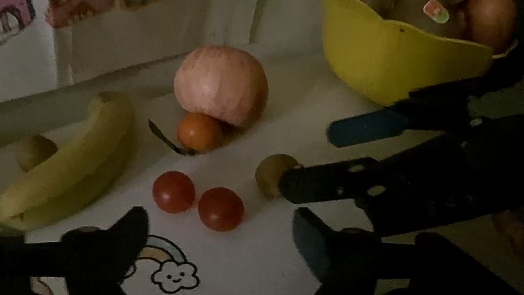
Give your best guess for how wide the small orange at x=199, y=131 is. In centimeters, please. Tell me briefly.
Width-wise, the small orange at x=199, y=131 comes in at 3.2 cm.

Pick the nearer of the banana at x=74, y=176 and the small orange at x=199, y=131. Use a full sentence.
Comparing the banana at x=74, y=176 and the small orange at x=199, y=131, the smaller distance from the camera belongs to the banana.

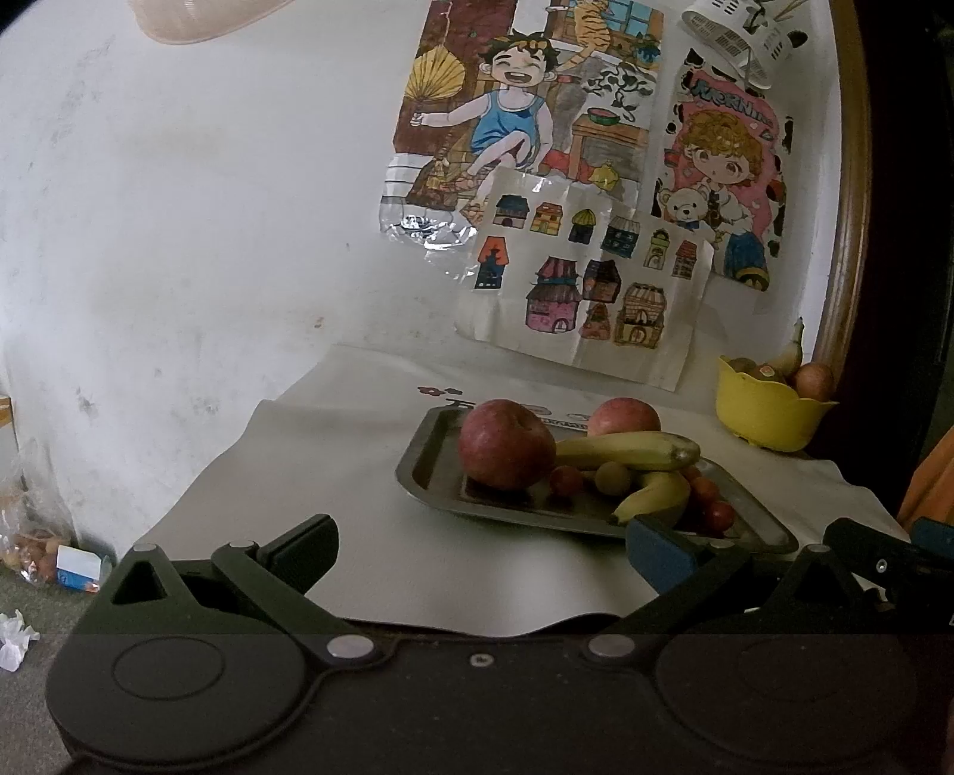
Give your best guess for how wide the dark red apple at x=505, y=448 is. In centimeters, please. Use a full sentence.
Width-wise, the dark red apple at x=505, y=448 comes in at 6.9 cm.

Pick the nearer of the dark red apple at x=505, y=448 and the yellow bowl at x=770, y=415. Use a full sentence.
Comparing the dark red apple at x=505, y=448 and the yellow bowl at x=770, y=415, the smaller distance from the camera belongs to the dark red apple.

